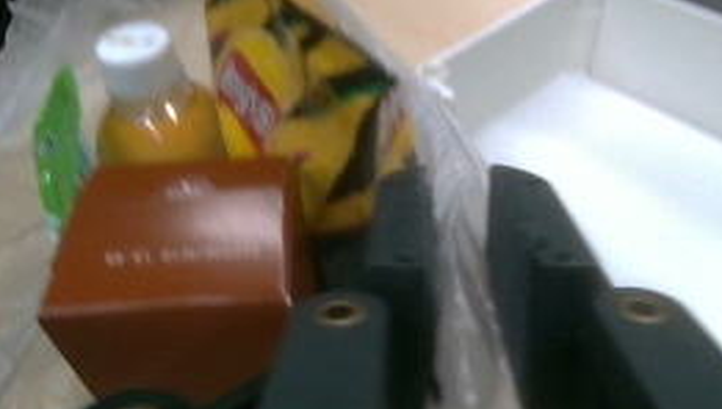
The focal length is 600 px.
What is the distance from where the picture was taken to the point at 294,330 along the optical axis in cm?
6.8

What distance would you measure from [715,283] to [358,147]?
29.0 cm

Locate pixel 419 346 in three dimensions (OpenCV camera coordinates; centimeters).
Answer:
(0.7, 1.8, 7.6)

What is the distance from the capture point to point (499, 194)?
0.304ft

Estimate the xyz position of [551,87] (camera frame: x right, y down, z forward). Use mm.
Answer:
(153, -94, 466)

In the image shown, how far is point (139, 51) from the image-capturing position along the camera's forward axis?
9.36 inches

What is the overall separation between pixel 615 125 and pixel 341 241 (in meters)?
0.336

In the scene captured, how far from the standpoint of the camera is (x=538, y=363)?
7.6 cm

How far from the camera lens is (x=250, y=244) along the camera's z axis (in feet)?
0.445

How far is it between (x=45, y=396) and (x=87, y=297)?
0.229 m

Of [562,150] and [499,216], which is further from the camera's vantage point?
[562,150]

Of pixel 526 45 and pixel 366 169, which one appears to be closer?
pixel 366 169

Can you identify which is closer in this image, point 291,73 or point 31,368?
point 291,73

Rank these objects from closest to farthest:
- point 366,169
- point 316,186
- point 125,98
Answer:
1. point 366,169
2. point 316,186
3. point 125,98

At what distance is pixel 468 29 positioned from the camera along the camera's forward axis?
1.774 ft

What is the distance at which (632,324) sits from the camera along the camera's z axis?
6.4 centimetres

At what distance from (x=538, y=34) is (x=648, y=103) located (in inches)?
4.18

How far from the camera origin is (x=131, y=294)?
119mm

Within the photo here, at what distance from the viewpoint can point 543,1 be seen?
41.0 cm

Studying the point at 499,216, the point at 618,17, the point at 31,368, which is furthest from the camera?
the point at 618,17

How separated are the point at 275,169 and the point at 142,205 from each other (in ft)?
0.105

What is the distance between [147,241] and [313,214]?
4.8 cm

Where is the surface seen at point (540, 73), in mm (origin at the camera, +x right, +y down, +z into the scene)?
(140, -102, 454)
